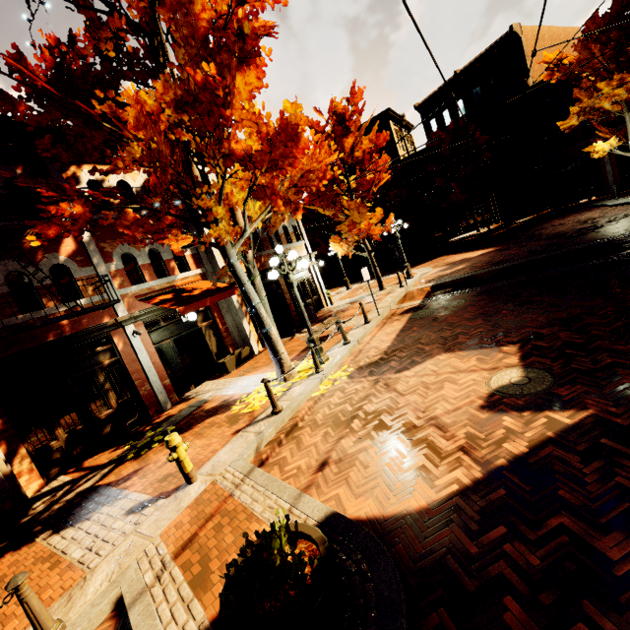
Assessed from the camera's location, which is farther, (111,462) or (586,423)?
(111,462)

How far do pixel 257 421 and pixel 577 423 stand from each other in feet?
18.8

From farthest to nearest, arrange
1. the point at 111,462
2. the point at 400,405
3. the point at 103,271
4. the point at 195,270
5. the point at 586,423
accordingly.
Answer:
the point at 195,270 → the point at 103,271 → the point at 111,462 → the point at 400,405 → the point at 586,423

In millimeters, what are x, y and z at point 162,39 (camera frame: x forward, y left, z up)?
(6023, 2908, 5261)

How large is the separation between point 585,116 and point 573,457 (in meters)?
23.9

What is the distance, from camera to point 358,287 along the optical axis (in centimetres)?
2280

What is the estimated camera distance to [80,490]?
276 inches

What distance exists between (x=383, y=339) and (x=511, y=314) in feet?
11.7

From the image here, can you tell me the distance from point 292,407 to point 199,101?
621 cm

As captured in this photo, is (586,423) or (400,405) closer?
(586,423)

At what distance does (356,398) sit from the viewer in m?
6.87

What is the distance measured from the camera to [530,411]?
180 inches

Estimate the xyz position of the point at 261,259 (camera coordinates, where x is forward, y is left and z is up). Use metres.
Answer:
(15.63, 2.66, 2.76)

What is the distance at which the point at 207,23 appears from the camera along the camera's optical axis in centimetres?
505

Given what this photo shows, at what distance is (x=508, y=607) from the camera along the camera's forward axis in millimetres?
2521

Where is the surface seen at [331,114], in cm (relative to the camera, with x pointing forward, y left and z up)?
(1415, -73, 900)

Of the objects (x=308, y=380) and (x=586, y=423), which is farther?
(x=308, y=380)

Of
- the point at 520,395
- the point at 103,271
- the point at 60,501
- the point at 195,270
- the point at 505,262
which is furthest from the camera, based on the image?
the point at 505,262

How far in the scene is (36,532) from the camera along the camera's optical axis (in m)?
5.96

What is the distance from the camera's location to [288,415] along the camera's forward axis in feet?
23.2

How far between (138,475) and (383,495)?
18.1ft

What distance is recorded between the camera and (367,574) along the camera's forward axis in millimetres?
3021

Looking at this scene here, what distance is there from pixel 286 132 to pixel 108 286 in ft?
22.3
